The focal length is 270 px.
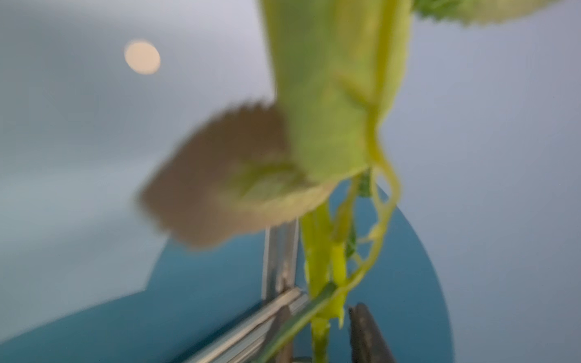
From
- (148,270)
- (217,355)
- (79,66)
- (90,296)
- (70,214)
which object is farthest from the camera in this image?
(217,355)

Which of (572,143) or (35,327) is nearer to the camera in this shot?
(572,143)

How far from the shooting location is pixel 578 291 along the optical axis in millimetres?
193

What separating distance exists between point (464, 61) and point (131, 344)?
1.356 feet

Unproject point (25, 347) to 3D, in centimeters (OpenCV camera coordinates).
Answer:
(-21.2, 12.5, 25.0)

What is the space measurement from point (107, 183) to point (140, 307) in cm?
12.9

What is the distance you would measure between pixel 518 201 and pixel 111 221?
1.166 feet

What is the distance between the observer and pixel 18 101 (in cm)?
20.6

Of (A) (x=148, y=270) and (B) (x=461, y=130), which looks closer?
(B) (x=461, y=130)

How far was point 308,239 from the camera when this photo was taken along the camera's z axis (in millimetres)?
92

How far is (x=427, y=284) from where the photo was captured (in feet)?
0.901

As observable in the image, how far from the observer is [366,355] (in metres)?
0.076

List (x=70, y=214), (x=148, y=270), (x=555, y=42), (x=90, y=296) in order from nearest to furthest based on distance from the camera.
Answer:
1. (x=555, y=42)
2. (x=70, y=214)
3. (x=90, y=296)
4. (x=148, y=270)

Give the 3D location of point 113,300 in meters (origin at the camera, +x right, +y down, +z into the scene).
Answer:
(-0.168, 0.106, 0.287)

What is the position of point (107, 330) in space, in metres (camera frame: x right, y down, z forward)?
(-0.175, 0.134, 0.289)

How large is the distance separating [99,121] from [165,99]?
55 mm

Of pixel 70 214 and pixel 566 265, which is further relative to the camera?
pixel 70 214

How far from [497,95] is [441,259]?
14.9 centimetres

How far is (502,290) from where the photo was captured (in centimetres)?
22.7

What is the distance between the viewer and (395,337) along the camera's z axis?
30.9 centimetres

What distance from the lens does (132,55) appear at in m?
0.241

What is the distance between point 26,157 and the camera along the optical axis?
218 mm

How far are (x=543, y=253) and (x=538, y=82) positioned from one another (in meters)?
0.126
